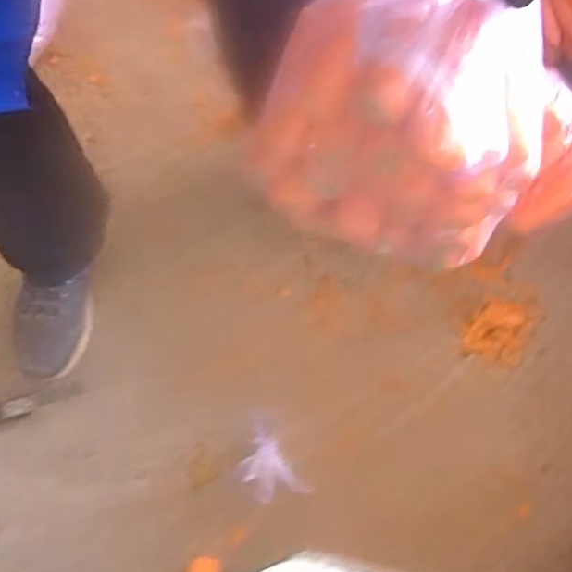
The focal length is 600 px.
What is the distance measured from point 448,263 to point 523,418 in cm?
38.7

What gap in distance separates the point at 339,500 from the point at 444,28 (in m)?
0.728

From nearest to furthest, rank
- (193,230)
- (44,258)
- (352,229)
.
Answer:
(352,229) → (44,258) → (193,230)

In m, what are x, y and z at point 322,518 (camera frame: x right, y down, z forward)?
(0.063, 0.322, 0.930)

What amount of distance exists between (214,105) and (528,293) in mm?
658

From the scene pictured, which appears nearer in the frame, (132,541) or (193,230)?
(132,541)

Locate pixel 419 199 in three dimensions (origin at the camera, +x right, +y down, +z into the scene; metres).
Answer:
(0.117, -0.076, 0.506)

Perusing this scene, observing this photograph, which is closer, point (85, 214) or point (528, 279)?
point (85, 214)

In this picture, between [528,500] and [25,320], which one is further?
[25,320]

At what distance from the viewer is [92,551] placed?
967mm

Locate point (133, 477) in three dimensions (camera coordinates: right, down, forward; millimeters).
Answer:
(-201, 259, 970)

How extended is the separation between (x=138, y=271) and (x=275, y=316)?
0.770ft

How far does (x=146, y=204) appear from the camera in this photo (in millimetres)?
1085

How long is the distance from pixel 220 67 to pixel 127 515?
74.9 cm

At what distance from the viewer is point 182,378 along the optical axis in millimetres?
1024

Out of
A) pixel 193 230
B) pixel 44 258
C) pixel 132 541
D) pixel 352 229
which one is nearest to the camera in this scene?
pixel 352 229

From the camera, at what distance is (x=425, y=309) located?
978 millimetres

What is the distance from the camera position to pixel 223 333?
1.040 meters

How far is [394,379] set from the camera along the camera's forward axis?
973 mm

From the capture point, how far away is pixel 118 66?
119.8 centimetres

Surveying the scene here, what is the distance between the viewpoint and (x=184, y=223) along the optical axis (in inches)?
42.38

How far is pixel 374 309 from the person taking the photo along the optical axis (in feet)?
3.276

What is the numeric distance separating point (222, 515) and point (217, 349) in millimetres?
237
